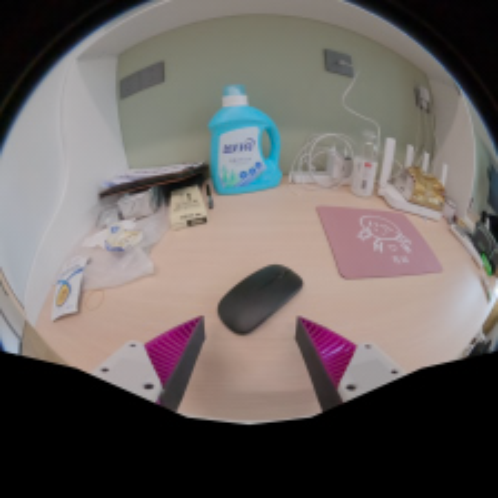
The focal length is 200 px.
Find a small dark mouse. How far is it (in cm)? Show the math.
Pixel: (259, 296)
Opposite edges: (245, 280), (272, 313)
Span in the image = sqrt((272 - 245)**2 + (313 - 280)**2) = 43 px
Real span ~ 5.0 cm
Depth = focal length * real span / span in the image = 200 * 5.0 / 43 = 23.3 cm
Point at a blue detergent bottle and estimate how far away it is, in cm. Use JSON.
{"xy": [238, 165], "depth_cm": 42.3}
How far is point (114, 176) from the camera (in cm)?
46.9
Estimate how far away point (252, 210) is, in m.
0.406
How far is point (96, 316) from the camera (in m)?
0.207
